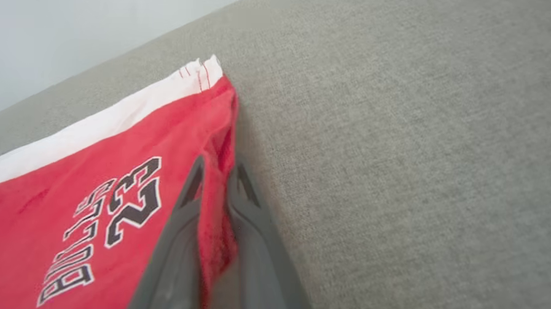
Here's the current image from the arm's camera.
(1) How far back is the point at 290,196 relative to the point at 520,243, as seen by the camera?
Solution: 3.0 cm
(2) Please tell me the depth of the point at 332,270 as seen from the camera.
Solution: 11.4 cm
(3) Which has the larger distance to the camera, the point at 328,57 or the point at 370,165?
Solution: the point at 328,57
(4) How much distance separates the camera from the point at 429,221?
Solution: 11.7 cm
